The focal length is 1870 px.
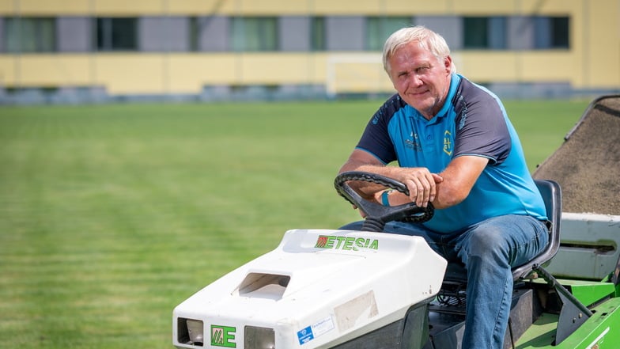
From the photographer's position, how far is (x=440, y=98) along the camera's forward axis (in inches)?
286

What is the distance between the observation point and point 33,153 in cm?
3803

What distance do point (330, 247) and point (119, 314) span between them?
5951 mm

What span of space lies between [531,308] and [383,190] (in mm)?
1003

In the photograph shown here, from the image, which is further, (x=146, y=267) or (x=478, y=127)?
(x=146, y=267)

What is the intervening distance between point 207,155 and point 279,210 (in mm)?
15643

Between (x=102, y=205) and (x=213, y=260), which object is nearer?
(x=213, y=260)

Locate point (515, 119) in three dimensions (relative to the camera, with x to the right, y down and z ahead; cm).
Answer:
(603, -160, 5487)

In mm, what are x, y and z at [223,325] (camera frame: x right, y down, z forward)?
(-259, 451, 5582)

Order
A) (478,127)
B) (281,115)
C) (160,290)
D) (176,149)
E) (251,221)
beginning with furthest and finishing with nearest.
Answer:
(281,115)
(176,149)
(251,221)
(160,290)
(478,127)

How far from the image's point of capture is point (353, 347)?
18.7ft

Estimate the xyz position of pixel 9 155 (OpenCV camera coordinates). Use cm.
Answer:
(-598, -38, 3712)

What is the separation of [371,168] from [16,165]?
26705 millimetres

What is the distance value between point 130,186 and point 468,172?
20.8 metres

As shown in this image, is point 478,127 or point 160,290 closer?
point 478,127

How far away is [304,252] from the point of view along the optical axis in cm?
629

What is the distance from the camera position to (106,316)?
39.2 feet

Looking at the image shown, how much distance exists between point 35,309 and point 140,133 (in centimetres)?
3759

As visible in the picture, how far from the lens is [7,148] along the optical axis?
40.4 meters

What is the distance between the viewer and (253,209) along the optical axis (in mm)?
22031

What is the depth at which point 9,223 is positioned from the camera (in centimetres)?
2014

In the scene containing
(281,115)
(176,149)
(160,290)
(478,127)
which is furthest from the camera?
(281,115)

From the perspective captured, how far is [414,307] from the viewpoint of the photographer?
19.8 ft
